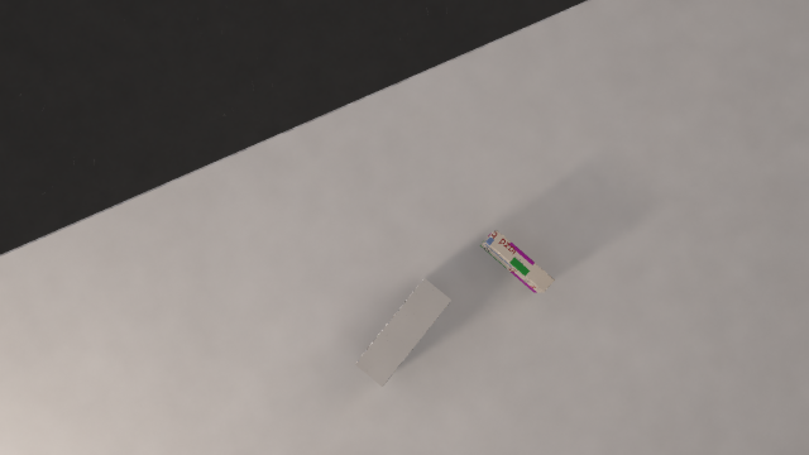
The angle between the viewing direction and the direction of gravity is 6 deg.
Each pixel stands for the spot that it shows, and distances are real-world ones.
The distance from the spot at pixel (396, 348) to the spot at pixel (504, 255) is 4in.
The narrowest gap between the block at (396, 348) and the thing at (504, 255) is 2in.
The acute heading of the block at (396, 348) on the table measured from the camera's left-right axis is 51 deg.
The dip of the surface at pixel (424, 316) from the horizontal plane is 0 deg.
